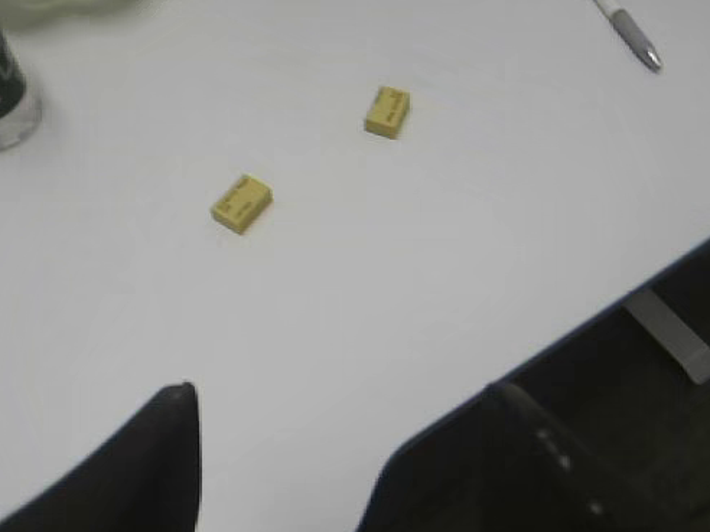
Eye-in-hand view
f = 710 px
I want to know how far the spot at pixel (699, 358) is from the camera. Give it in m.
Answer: Close to 1.15m.
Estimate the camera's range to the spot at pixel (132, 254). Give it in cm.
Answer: Estimated at 40cm.
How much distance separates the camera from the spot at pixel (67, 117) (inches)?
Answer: About 18in from the camera.
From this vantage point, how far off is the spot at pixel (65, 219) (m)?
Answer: 0.41m from the camera.
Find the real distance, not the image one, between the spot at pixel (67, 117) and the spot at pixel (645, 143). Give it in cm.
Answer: Roughly 37cm in a straight line.
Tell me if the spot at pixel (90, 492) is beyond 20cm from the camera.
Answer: no
